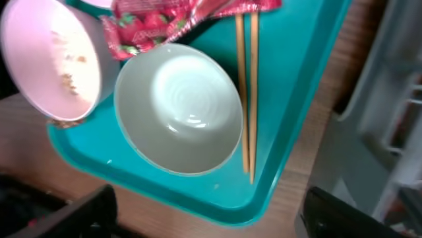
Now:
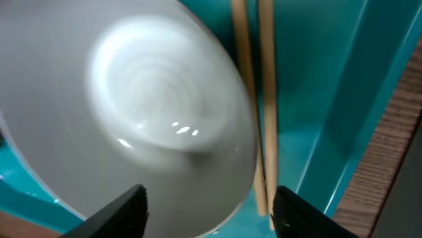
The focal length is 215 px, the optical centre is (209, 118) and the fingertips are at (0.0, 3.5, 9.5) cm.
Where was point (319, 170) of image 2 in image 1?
[277, 146]
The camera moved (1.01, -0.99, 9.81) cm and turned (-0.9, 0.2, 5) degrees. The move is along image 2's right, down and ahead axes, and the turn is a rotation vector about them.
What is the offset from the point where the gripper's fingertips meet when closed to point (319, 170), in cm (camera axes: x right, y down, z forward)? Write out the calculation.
Match in image 1: (277, 146)
Lens distortion: small
Without the rotation = (277, 146) rotated by (0.9, -0.2, -5) degrees = (278, 137)
Disparity in x = 278 - 319 = -41 px
Pixels from centre = 278 - 209 = 69 px
Depth = (focal length · move right - pixels from centre · move ahead) / disparity = (215 · 1.01 - 69 · 9.81) / (-41) = (217.15 - 676.89) / (-41) = -459.74 / (-41) = 11.2 cm
Right of the camera = (x - centre x) · depth / focal length = (319 - 209) · 11.2 / 215 = 5.7 cm
Down from the camera = (y - centre y) · depth / focal length = (170 - 118) · 11.2 / 215 = 2.7 cm
Offset = (right, down, depth) - fingertips = (5.7, 2.7, 11.2) - (0.0, 3.5, 9.5) = (5.7, -0.8, 1.7) cm
Between the fingers? no
